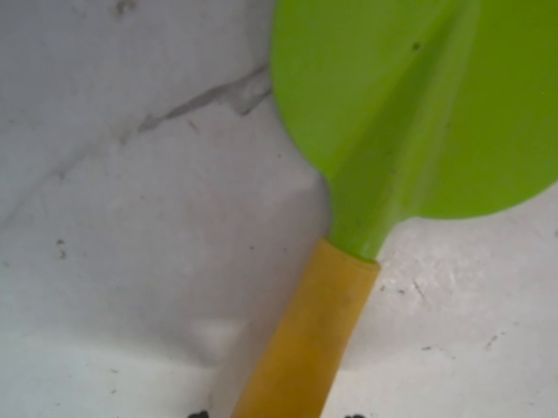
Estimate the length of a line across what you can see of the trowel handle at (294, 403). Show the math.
Actual span: about 2.1 cm
Opposite edges: (247, 383), (320, 415)
Apparent span = sqrt((320 - 247)^2 + (415 - 383)^2) = 80 px
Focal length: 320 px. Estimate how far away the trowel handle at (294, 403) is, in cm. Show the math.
Depth = focal length * actual span / apparent span = 320 * 2.1 / 80 = 8.4 cm
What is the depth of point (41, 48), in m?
0.068
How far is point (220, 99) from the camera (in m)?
0.072
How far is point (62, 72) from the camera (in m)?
0.070
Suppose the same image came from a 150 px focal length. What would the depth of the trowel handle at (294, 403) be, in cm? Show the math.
Depth = focal length * actual span / apparent span = 150 * 2.1 / 80 = 3.9 cm
